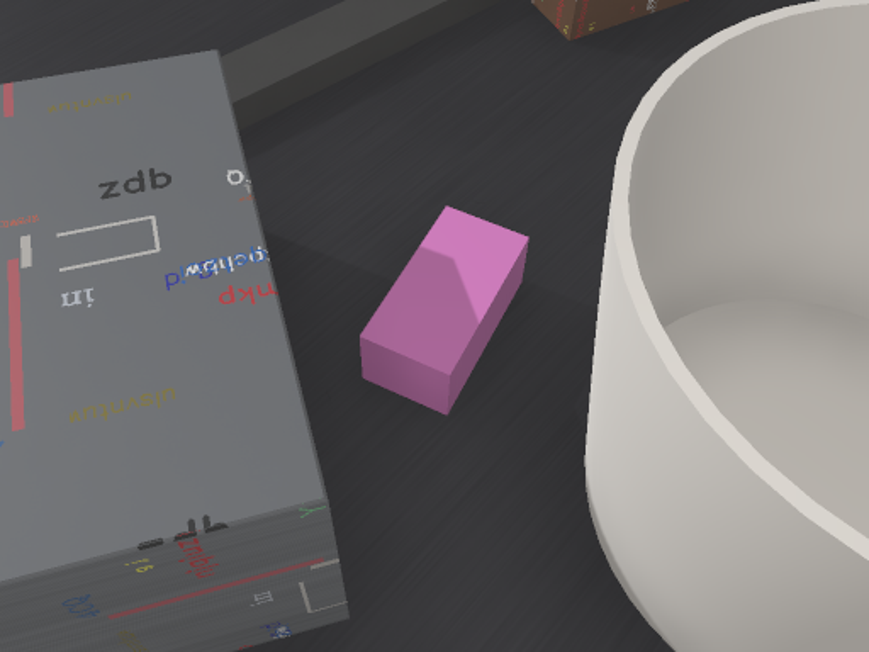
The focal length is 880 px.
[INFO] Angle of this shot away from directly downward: 35 degrees
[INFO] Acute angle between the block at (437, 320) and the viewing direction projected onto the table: 24 degrees
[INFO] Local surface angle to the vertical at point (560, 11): 0 degrees
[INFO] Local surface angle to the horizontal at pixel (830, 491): 0 degrees
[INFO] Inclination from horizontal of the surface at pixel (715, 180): 83 degrees
